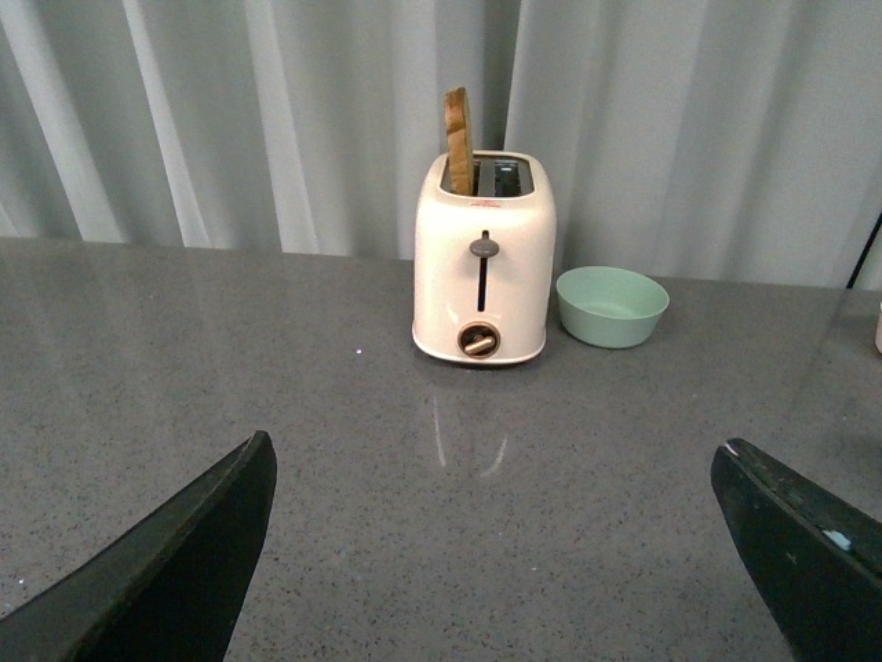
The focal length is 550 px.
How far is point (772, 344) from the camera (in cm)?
59.9
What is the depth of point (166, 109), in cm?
67.1
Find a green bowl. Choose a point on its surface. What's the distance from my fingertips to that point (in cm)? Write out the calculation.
Where the fingertips would meet: at (488, 454), depth ≈ 10.2 cm
Green bowl: at (620, 323), depth ≈ 55.3 cm
Ahead = object depth − fingertip depth = 55.3 − 10.2 = 45.1 cm
Right of the fingertips ≈ 17.2 cm
Down from the fingertips ≈ -3.7 cm
Distance = √(ahead² + right² + down²) = √(45.1² + 17.2² + (-3.7)²) = 48.4 cm
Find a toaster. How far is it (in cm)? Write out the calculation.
Location: (485, 244)
Edges: (416, 255), (552, 259)
Span in pixels = √((552 − 416)² + (259 − 255)²) = 136 px
True span ≈ 12.1 cm
Depth = focal length × true span / span in pixels = 550 × 12.1 / 136 = 48.9 cm
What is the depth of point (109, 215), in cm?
78.3
